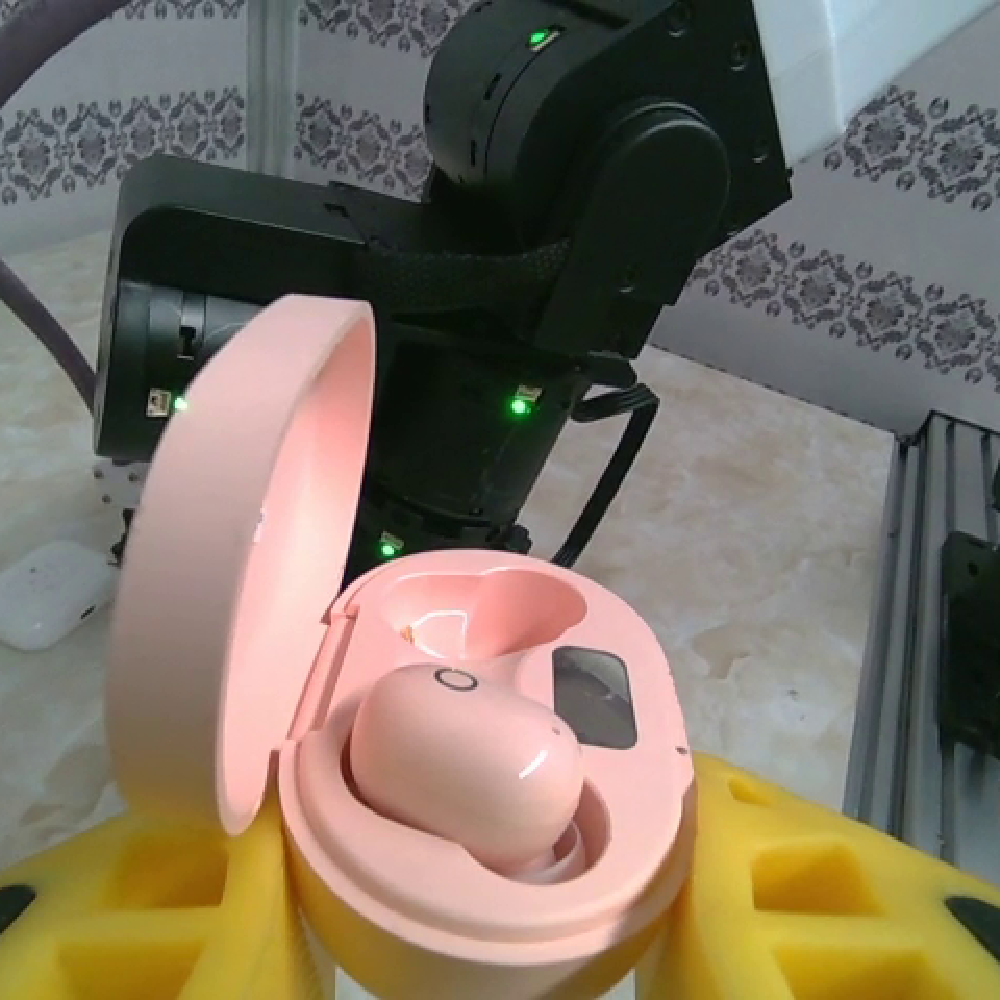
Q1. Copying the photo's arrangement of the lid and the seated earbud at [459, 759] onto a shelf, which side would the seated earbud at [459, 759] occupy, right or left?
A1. right

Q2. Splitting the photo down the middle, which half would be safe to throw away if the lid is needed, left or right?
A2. right

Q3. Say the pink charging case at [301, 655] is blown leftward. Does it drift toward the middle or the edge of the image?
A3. the edge

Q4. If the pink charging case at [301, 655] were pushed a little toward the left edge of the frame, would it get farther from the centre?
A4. yes

